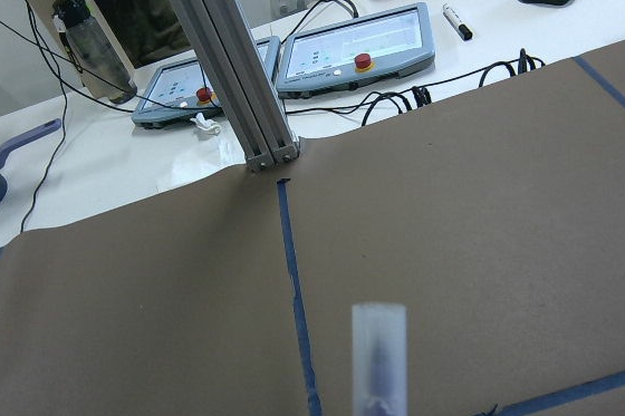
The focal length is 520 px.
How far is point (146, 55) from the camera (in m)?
1.44
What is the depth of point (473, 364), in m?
0.41
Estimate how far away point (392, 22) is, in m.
1.02
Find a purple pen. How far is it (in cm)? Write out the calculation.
Position in the image: (380, 322)
Edge pixels: (353, 388), (405, 388)
Apparent size = 405 − 353 = 52 px
True size ≈ 1.5 cm
Depth = focal length × true size ÷ apparent size = 520 × 1.5 ÷ 52 = 15.0 cm
